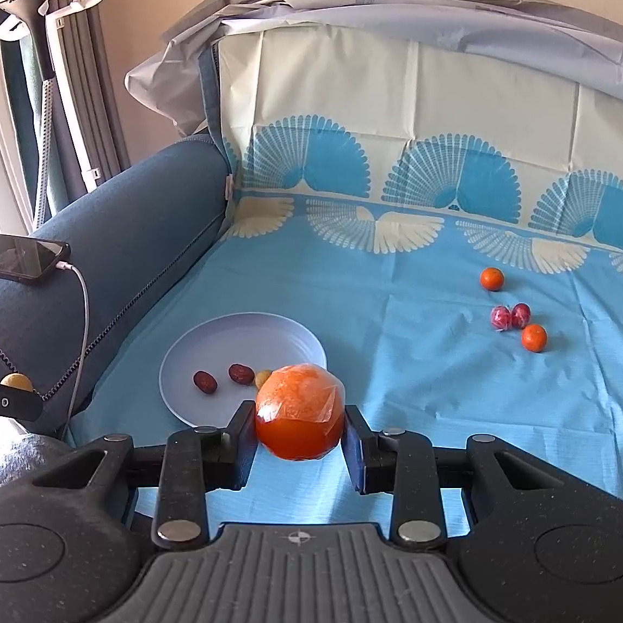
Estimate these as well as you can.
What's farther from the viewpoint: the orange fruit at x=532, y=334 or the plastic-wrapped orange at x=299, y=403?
the orange fruit
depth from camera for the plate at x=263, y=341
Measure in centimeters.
52.2 centimeters
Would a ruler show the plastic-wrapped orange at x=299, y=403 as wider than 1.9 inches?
nope
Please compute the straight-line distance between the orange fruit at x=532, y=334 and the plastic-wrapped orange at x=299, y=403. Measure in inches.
18.3 inches
